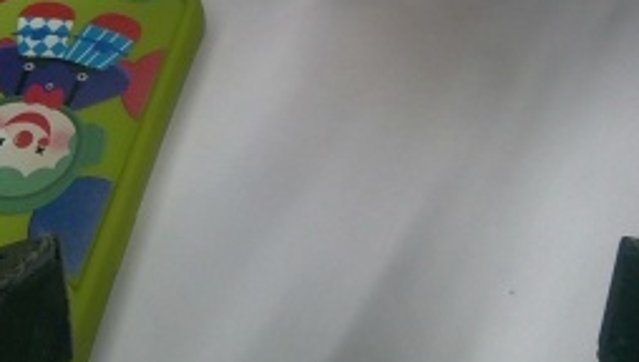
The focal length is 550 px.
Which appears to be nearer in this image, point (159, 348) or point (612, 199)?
point (159, 348)

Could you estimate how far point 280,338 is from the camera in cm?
15.2

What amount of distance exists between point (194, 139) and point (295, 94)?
0.038 m

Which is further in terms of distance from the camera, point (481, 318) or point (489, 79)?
point (489, 79)

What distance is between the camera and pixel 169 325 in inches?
5.95

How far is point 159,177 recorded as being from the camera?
0.561 feet

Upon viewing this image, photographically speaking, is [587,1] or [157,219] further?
[587,1]

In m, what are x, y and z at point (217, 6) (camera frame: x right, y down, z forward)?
(-0.038, -0.064, 0.203)

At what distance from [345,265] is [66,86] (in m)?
0.104

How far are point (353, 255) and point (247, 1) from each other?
104 mm

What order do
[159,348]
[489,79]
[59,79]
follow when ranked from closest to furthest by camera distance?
[159,348], [59,79], [489,79]

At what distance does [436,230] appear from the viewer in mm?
170

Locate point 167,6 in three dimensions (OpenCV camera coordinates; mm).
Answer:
(-52, -59, 186)

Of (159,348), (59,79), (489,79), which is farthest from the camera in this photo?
(489,79)

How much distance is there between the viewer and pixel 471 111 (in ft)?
0.625

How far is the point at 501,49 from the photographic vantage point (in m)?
0.203

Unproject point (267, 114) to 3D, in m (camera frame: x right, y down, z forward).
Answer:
(-0.018, -0.022, 0.184)

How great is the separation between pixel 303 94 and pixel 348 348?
0.282 feet

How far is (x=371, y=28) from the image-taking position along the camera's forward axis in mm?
203

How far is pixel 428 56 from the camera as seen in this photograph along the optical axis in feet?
0.654

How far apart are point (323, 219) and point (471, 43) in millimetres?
88

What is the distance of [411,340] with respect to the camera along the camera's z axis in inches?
6.10

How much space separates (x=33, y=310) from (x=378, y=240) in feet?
0.365
